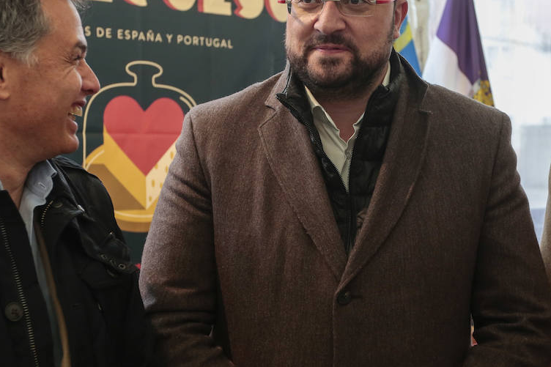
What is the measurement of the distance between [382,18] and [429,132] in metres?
0.26

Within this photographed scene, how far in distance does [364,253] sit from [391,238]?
0.07 metres

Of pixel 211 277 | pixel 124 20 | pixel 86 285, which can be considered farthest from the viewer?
pixel 124 20

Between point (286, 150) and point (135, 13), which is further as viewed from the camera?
point (135, 13)

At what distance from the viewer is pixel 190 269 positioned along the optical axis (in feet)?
5.09

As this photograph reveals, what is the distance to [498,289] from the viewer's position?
1552mm

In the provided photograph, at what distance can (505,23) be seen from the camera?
465 centimetres

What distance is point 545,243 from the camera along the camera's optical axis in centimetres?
165

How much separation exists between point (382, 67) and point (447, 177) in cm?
29

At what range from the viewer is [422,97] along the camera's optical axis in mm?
1694

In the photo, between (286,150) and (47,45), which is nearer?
(47,45)

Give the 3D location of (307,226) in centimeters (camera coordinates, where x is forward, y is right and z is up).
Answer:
(152, 6, -9)

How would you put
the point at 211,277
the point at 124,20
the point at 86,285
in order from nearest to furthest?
1. the point at 86,285
2. the point at 211,277
3. the point at 124,20

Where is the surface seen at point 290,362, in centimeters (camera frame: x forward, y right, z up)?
(150, 3, -35)

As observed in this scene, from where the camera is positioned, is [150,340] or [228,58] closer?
[150,340]

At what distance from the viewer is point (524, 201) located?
1608 mm

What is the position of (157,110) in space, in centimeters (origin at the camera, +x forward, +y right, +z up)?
(311, -47, 29)

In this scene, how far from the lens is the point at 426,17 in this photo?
418 centimetres

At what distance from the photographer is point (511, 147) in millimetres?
1650

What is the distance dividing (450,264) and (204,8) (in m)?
1.98

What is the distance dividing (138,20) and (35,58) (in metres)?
1.77

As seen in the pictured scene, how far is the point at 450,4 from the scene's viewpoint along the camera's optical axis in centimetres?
392

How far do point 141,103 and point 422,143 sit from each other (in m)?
1.71
